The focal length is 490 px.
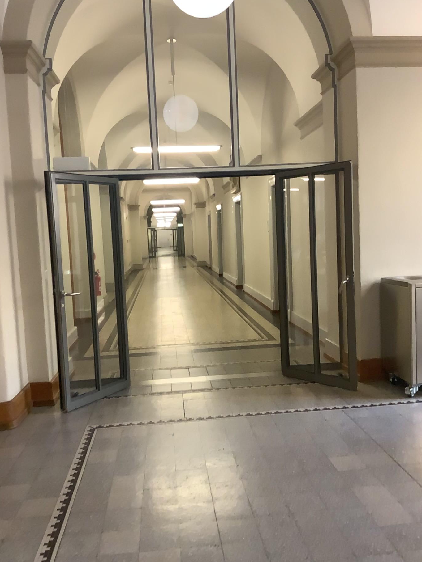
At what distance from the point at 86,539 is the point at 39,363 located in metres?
2.39

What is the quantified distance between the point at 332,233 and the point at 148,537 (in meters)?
3.10

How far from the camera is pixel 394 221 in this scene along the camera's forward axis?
481 centimetres

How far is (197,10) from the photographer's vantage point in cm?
302

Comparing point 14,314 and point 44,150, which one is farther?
point 44,150

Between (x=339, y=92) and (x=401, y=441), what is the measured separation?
129 inches

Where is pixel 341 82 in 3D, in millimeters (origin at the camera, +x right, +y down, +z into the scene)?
(1277, -1943, 4810)

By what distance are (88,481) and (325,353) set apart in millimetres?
2618

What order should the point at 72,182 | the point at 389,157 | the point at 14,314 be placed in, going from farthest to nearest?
1. the point at 389,157
2. the point at 72,182
3. the point at 14,314

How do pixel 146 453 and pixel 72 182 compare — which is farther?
pixel 72 182

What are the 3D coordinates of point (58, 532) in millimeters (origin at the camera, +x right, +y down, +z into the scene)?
(-789, 1299, 2580)

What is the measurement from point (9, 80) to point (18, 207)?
1073mm

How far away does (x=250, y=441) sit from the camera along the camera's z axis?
140 inches

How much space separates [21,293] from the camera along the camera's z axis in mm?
4358

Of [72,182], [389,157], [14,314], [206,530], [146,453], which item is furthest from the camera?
[389,157]

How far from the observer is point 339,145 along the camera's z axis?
486cm

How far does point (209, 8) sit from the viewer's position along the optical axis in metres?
3.00

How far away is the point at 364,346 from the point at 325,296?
63cm

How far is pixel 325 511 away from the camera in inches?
105

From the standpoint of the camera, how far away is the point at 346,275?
4.50 meters

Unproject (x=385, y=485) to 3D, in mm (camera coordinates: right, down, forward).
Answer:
(1005, 1183, 2893)

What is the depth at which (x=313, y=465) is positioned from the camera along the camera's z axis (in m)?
3.17

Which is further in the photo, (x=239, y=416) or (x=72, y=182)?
(x=72, y=182)
